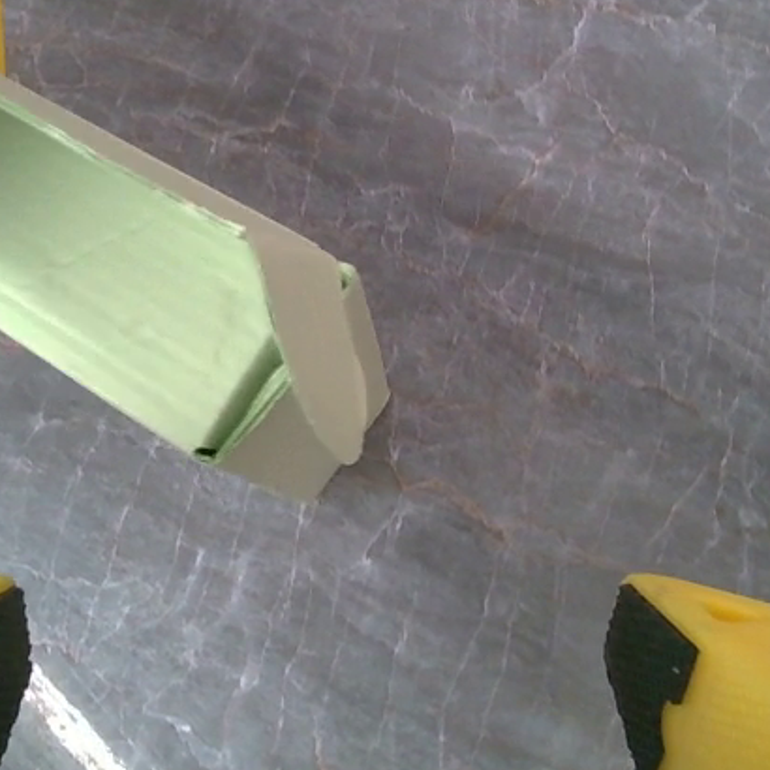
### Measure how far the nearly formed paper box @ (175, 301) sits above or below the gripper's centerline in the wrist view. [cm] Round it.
2 cm up

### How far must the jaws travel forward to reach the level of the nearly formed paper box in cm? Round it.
5 cm

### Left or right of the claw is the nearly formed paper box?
left

